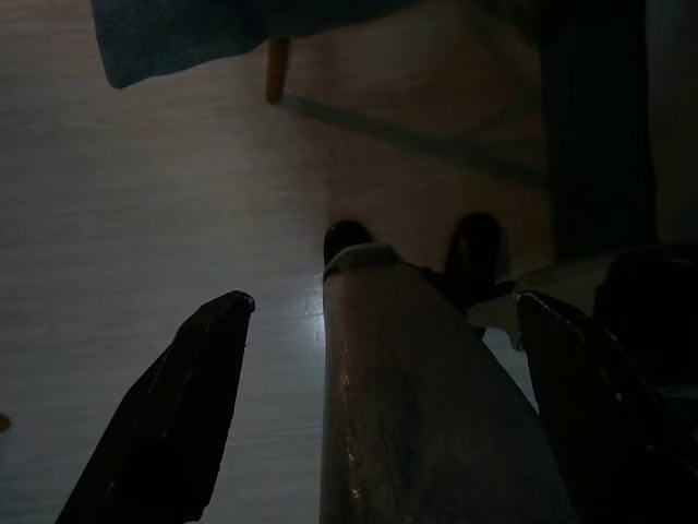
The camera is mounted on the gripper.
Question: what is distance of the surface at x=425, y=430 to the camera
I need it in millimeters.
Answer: About 127 mm from the camera.

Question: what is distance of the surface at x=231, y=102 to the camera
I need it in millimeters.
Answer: About 603 mm from the camera.

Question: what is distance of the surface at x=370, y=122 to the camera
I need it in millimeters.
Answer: About 616 mm from the camera.

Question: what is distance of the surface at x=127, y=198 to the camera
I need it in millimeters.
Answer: About 651 mm from the camera.

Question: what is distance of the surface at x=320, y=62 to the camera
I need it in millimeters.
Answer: About 595 mm from the camera.

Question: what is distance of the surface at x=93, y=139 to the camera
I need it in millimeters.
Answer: About 638 mm from the camera.

